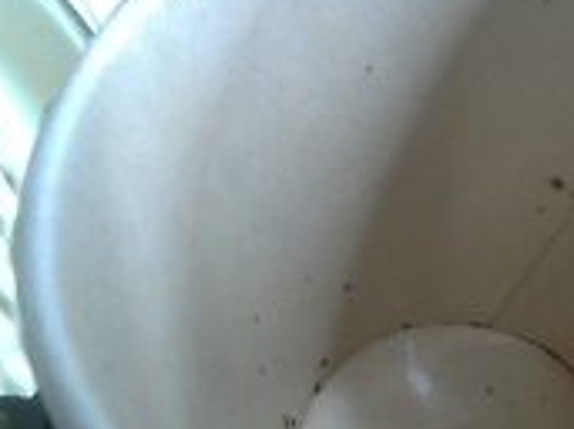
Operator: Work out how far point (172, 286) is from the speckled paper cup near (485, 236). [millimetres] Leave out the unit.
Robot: 78
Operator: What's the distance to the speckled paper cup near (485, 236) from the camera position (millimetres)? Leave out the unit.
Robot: 151
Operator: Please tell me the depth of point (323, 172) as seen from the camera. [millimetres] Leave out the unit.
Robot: 129
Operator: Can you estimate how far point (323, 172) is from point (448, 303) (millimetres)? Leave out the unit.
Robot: 53
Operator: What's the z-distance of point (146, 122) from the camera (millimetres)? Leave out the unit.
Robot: 89
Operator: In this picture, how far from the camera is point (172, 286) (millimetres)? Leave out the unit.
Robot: 96
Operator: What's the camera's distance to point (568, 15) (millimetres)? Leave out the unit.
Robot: 103
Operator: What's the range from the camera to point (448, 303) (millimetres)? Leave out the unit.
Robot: 163
